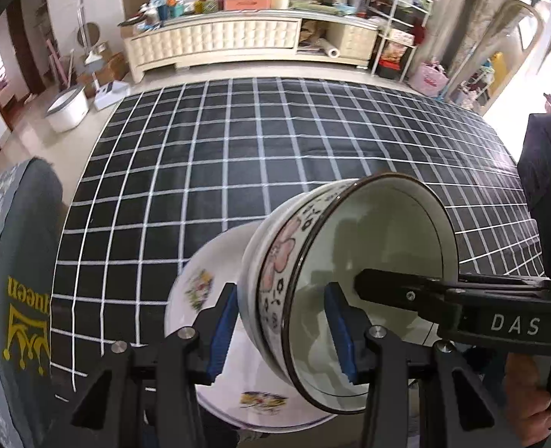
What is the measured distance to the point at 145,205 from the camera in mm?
295

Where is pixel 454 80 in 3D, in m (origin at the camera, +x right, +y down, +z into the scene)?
(1.549, -1.256, 1.293)

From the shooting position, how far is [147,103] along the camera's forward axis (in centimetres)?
41.6

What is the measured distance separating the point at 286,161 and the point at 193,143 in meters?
0.159

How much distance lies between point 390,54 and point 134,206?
6.379ft

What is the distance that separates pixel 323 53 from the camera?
4.488 ft

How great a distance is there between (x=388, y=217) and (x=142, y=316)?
26.6cm

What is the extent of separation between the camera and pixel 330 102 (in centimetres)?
44.4

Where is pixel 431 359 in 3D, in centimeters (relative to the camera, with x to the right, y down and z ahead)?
(5.5, 4.8, 5.9)

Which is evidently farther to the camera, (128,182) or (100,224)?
(128,182)

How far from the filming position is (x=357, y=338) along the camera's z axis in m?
0.074

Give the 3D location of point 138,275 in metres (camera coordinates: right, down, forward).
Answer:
(-0.168, 0.063, 0.248)

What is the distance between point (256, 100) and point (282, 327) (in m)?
0.451

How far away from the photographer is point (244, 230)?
9.65 inches

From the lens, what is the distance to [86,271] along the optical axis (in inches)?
9.44

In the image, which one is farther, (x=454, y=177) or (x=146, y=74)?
(x=146, y=74)

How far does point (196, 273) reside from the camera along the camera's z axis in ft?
0.718

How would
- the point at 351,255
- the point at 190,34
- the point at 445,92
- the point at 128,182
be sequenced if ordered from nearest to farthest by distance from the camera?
the point at 351,255 → the point at 128,182 → the point at 190,34 → the point at 445,92

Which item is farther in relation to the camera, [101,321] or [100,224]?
[100,224]

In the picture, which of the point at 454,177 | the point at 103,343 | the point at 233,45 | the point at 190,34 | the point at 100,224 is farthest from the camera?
the point at 233,45

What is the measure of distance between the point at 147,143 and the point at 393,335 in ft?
1.413

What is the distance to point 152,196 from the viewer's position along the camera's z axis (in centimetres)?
30.3

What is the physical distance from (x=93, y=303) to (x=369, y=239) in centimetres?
31.8
